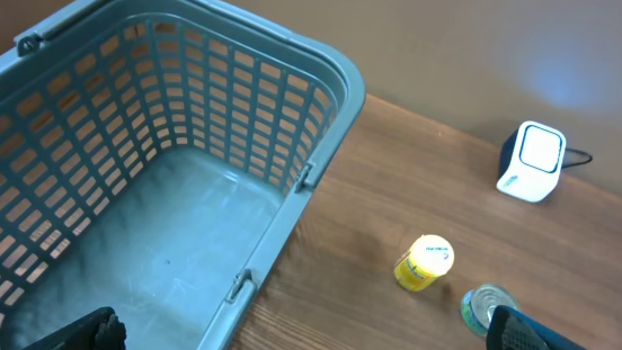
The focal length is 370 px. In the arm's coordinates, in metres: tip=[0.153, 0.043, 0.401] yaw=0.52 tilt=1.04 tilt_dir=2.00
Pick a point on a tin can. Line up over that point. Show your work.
Tin can: pixel (424, 263)
Going straight down, the gripper lands: below the picture
Gap right in the picture ~ 0.213 m
Gap up in the picture ~ 0.166 m
Picture right, in the arm's axes = (cos(yaw), sin(yaw)) = (cos(0.52), sin(0.52)) = (0.868, 0.497)
Picture up, in the arm's axes = (-sin(yaw), cos(yaw)) = (-0.497, 0.868)
Move = gap right * picture right + gap up * picture up = 0.213 * (0.868, 0.497) + 0.166 * (-0.497, 0.868) = (0.102, 0.250) m
New position = tip + move = (0.153, 0.043) + (0.102, 0.250) = (0.255, 0.293) m
Length of the move = sqrt(0.102**2 + 0.250**2) = 0.270 m
Lined up already (within 0.02 m)? 0.270 >= 0.02, so no
